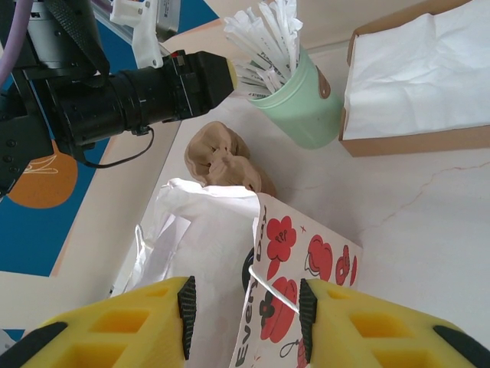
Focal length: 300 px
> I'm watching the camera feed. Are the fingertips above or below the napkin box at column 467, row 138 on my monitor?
below
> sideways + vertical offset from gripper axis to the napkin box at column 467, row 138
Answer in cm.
26.3 cm to the right; 3.9 cm down
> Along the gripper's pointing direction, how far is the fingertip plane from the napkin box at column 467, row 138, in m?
around 0.276 m
